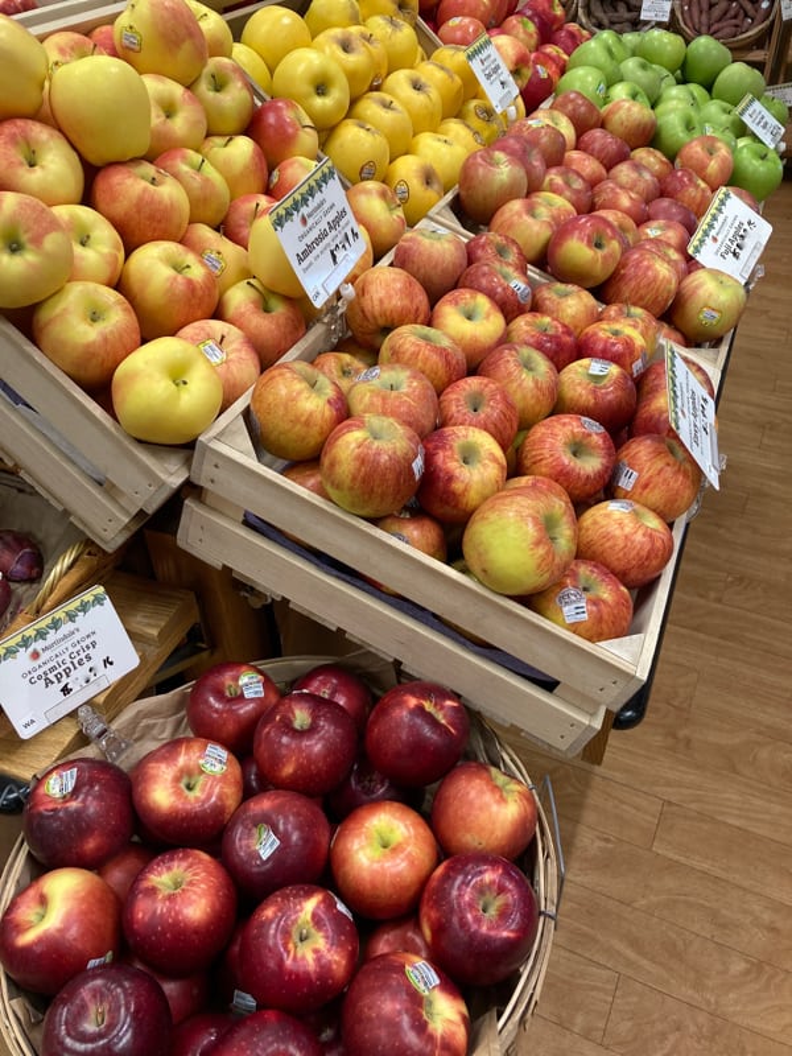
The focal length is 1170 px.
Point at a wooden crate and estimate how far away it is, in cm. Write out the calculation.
Position in the image: (428, 593)
Endpoints: (194, 478), (622, 704)
Span in pixels = sqrt((622 - 194)**2 + (704 - 478)**2) = 484 px
True span ~ 34.1 cm
Distance = focal length * true span / span in pixels = 1170 * 34.1 / 484 = 82.4 cm
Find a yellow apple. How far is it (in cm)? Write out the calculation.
Position in the image: (166, 392)
Endpoints: (112, 400), (222, 383)
Span in pixels = sqrt((222 - 112)**2 + (400 - 383)**2) = 111 px
True span ~ 7.6 cm
Distance = focal length * true span / span in pixels = 1170 * 7.6 / 111 = 80.1 cm
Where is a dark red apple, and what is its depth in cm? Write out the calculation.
Position in the image: (78, 813)
Endpoints: (33, 856), (126, 771)
Span in pixels = sqrt((126 - 33)**2 + (856 - 771)**2) = 126 px
True span ~ 8.1 cm
Distance = focal length * true span / span in pixels = 1170 * 8.1 / 126 = 75.2 cm
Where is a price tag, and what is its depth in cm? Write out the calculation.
Position in the image: (318, 232)
Endpoints: (317, 165), (324, 302)
Span in pixels = sqrt((324 - 317)**2 + (302 - 165)**2) = 137 px
True span ~ 10.7 cm
Distance = focal length * true span / span in pixels = 1170 * 10.7 / 137 = 91.4 cm
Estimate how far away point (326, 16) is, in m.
1.202
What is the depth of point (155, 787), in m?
0.770
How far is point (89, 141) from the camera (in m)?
0.875
